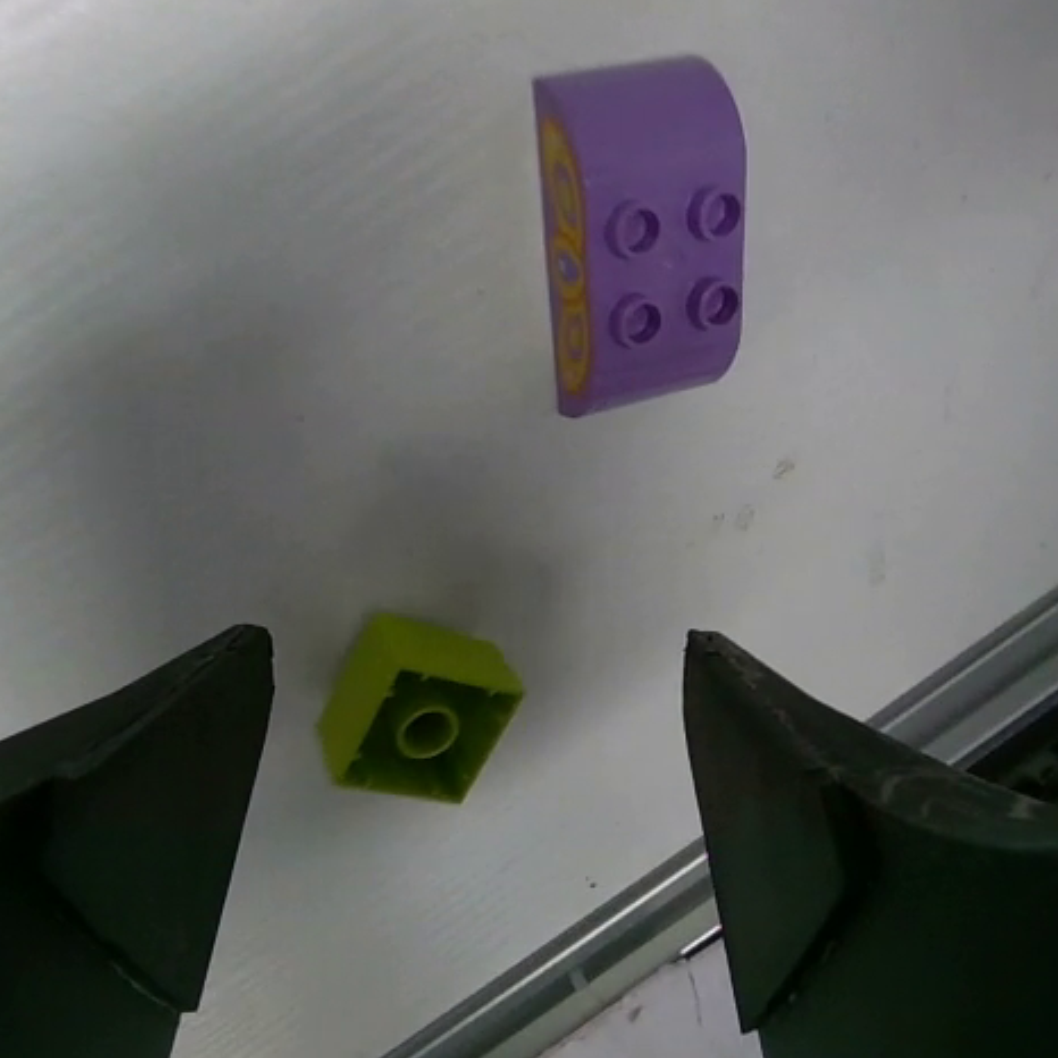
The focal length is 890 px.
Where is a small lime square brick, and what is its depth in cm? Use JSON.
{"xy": [423, 698], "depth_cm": 18.3}
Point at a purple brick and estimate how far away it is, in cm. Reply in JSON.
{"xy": [641, 141], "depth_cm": 14.9}
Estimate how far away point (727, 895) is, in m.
0.118
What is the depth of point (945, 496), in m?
0.242
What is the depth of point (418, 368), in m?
0.169
